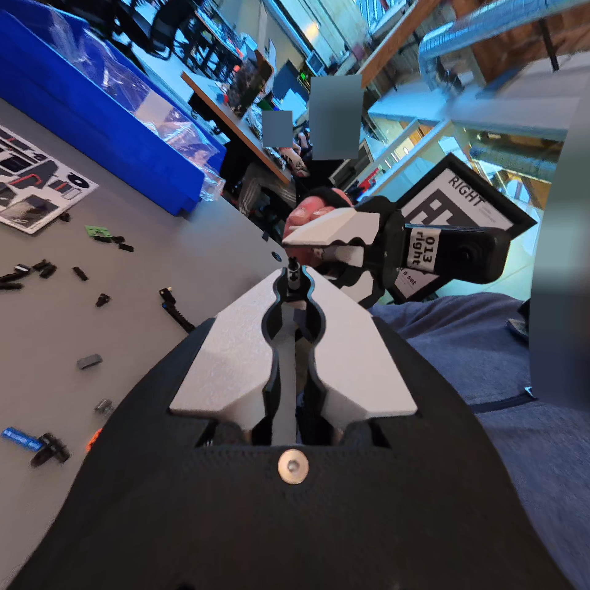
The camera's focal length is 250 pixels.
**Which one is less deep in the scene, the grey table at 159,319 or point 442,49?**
The grey table at 159,319 is closer.

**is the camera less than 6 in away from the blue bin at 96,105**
No.

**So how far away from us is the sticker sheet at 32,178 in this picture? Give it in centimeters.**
Looks like 28.8 cm.

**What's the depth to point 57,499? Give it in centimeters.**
Point 57,499 sits about 16.4 cm away.

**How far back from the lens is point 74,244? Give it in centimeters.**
Somewhere near 27.8 cm.

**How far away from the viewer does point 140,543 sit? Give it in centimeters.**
The camera is 4.0 cm from point 140,543.

